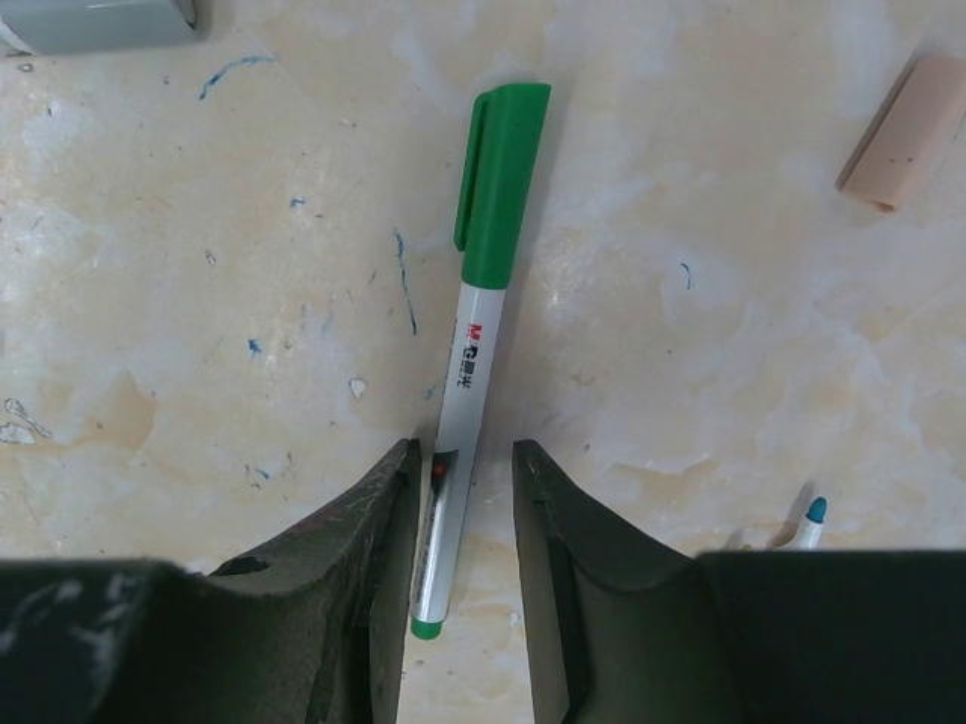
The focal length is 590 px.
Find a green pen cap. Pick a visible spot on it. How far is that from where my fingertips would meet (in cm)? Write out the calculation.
Where the fingertips would meet: at (468, 447), depth ≈ 14.9 cm
Green pen cap: at (510, 112), depth ≈ 11.4 cm
Ahead = object depth − fingertip depth = 11.4 − 14.9 = -3.5 cm
Right of the fingertips ≈ 0.9 cm
Down from the fingertips ≈ -7.0 cm
Distance = √(ahead² + right² + down²) = √((-3.5)² + 0.9² + (-7.0)²) = 7.9 cm
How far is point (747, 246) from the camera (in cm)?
13.8
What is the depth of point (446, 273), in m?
0.14
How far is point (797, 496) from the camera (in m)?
0.16
